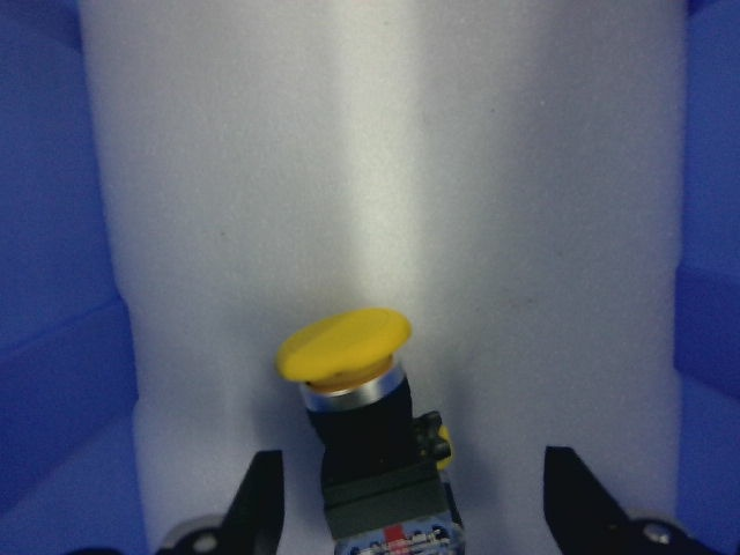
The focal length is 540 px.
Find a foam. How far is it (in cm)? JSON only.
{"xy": [458, 164], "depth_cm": 16.4}
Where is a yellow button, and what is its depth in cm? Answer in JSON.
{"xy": [338, 353], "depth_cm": 14.2}
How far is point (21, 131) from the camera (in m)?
0.126
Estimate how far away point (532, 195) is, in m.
0.165
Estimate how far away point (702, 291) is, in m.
0.156
